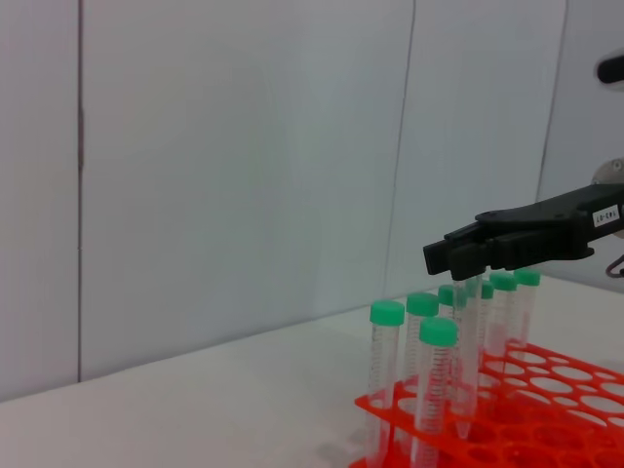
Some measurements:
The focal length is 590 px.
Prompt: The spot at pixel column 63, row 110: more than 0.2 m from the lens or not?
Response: yes

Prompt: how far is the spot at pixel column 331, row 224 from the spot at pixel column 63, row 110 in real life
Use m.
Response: 0.316

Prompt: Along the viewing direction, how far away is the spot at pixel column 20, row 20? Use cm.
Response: 41.3

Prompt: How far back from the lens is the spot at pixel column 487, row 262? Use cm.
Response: 35.2

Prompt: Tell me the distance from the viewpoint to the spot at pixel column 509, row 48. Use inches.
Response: 33.0

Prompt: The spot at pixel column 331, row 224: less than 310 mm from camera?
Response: no

